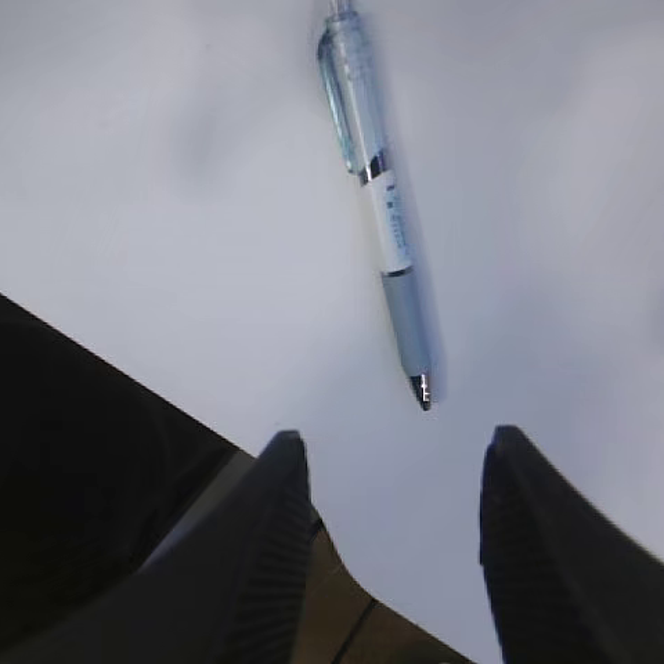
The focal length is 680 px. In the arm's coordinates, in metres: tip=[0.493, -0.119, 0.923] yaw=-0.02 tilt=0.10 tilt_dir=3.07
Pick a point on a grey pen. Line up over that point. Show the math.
Grey pen: pixel (343, 49)
Going straight down, the gripper lands at: (420, 229)
Error right in the image ~ -0.025 m
Error up in the image ~ 0.059 m
Image right, in the arm's axes = (cos(yaw), sin(yaw)) = (cos(-0.02), sin(-0.02)) = (1.000, -0.020)
Image up, in the arm's axes = (-sin(yaw), cos(yaw)) = (0.020, 1.000)
Move = error right * image right + error up * image up = -0.025 * (1.000, -0.020) + 0.059 * (0.020, 1.000) = (-0.024, 0.059) m
New position = tip + move = (0.493, -0.119) + (-0.024, 0.059) = (0.469, -0.060) m
Length of the move = sqrt((-0.024)**2 + 0.059**2) = 0.064 m
Lined up already (within 0.02 m)? 0.064 >= 0.02, so no
